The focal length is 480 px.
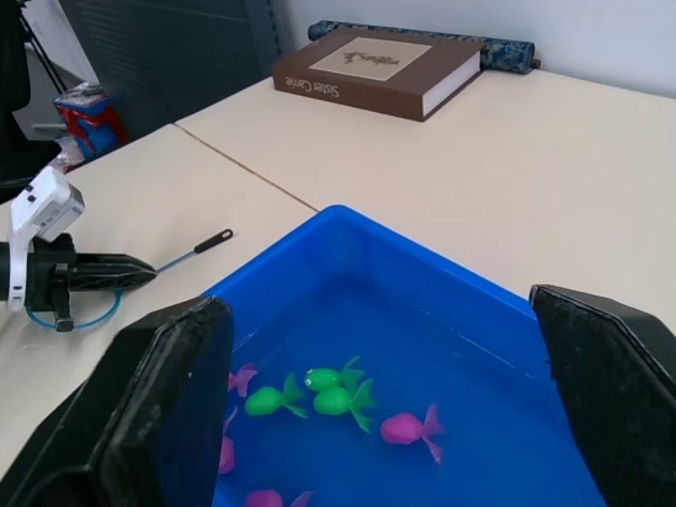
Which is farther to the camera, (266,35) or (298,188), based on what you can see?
(266,35)

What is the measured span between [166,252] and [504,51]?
1.652ft

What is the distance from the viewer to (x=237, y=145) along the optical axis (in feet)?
2.074

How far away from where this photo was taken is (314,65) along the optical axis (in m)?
0.694

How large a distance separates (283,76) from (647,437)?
0.729 meters

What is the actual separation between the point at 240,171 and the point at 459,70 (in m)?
0.304

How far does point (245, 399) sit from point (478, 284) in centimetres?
16.5

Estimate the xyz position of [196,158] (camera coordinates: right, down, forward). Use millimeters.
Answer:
(-180, -121, 618)

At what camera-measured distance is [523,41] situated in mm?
645

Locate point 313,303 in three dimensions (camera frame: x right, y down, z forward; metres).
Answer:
(-0.018, 0.038, 0.362)

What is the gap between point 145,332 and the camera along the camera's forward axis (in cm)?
7.3

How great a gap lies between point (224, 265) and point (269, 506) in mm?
227

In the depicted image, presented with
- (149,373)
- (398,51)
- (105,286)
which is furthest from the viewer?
(398,51)

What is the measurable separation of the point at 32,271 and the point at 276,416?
0.767 ft

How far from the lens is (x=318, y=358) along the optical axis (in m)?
0.331

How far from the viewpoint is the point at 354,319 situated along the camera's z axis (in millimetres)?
353

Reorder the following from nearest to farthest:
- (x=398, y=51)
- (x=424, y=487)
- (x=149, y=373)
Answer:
(x=149, y=373) → (x=424, y=487) → (x=398, y=51)

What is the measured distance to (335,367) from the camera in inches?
12.71

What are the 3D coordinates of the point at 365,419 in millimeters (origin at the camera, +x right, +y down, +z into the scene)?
(17, 101, 290)

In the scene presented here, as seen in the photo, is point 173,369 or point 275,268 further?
point 275,268

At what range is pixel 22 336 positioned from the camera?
0.412m

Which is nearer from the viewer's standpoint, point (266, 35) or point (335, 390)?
point (335, 390)

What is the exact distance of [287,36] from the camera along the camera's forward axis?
92.1 cm
